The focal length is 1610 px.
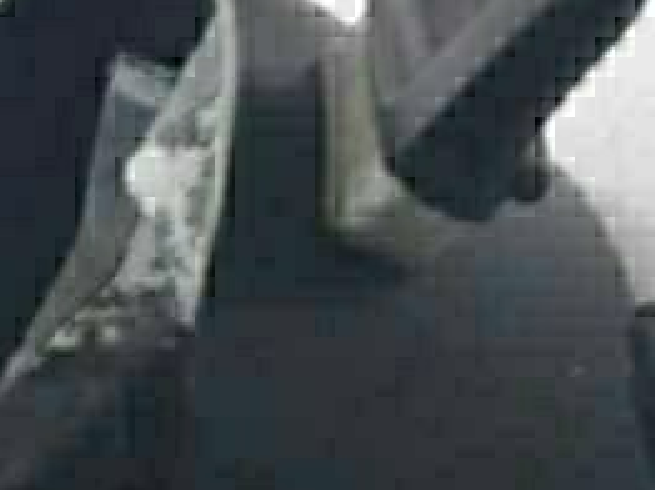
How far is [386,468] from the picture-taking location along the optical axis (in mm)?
199

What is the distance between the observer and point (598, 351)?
0.23m

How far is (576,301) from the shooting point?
232 mm

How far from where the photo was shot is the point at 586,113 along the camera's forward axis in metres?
0.27

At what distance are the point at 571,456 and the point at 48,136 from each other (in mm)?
174

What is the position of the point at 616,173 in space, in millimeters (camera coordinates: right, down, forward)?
(46, -11, 256)

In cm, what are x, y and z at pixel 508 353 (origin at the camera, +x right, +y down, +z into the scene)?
(2.4, 1.5, 21.7)

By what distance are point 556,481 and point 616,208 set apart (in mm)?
55

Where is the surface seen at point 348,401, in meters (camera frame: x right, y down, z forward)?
(0.003, 0.019, 0.197)

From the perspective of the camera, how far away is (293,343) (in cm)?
19.3

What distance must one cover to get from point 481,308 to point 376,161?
37 mm

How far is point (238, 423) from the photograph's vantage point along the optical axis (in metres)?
0.19

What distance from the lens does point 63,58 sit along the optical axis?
0.34m

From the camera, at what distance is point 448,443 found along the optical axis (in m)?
0.21

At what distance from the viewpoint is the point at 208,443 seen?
0.606ft

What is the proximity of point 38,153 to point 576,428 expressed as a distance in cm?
17.4
